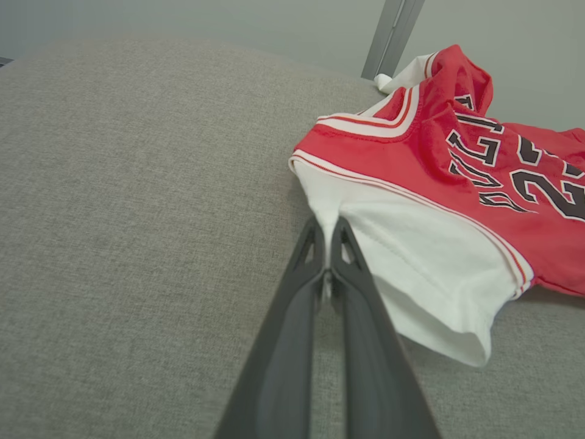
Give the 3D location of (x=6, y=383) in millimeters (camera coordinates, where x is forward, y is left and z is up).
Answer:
(134, 125, -72)

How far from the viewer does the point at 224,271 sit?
175 millimetres

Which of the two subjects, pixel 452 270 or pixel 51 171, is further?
pixel 51 171

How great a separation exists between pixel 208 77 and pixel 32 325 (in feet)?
0.829

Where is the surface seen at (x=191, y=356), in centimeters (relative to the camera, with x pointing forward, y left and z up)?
(15.0, 4.9, -6.6)

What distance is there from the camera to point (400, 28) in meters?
0.597

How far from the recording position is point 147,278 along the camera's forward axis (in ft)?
0.546

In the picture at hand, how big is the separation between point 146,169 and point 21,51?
2.868 ft

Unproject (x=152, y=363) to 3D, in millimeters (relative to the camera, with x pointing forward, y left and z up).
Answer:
(146, 66, -68)

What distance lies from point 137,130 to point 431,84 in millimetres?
271

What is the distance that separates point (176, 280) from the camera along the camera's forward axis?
0.168 m

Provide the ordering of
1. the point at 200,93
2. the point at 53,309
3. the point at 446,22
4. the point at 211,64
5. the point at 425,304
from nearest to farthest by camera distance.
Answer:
the point at 425,304 < the point at 53,309 < the point at 200,93 < the point at 211,64 < the point at 446,22

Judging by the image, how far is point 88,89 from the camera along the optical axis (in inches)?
10.38

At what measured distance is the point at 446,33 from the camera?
588 mm

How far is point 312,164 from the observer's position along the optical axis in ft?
0.691

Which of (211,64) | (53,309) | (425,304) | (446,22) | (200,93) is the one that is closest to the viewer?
(425,304)

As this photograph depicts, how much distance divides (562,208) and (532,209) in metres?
0.039

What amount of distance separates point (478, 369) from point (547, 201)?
0.607 feet

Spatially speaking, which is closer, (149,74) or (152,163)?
(152,163)

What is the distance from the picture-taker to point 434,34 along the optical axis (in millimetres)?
592

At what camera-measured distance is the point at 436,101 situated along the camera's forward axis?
0.275 meters

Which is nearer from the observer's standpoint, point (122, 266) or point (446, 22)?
point (122, 266)

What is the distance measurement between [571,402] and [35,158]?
37.3cm
